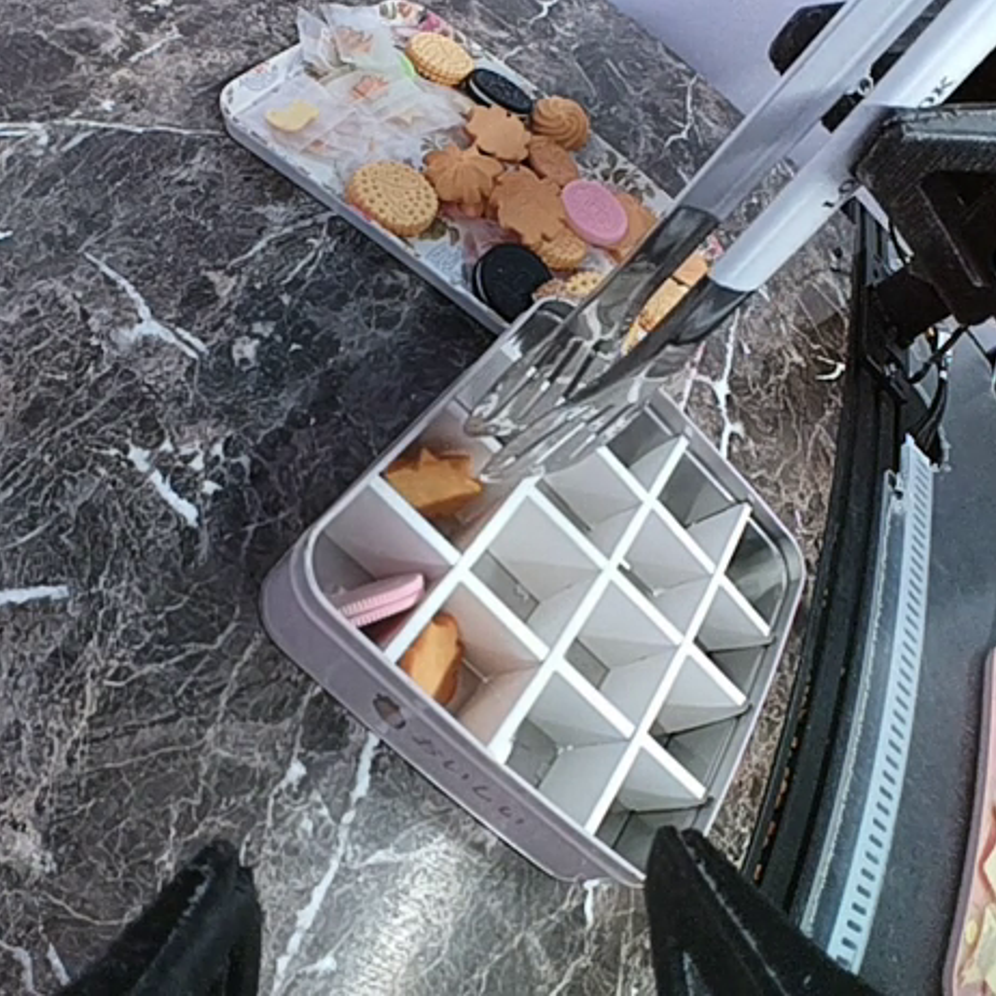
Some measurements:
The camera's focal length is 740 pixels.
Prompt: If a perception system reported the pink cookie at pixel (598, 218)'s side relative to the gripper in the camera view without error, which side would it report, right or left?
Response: right

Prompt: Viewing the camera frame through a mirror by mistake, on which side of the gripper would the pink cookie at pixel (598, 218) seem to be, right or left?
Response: left

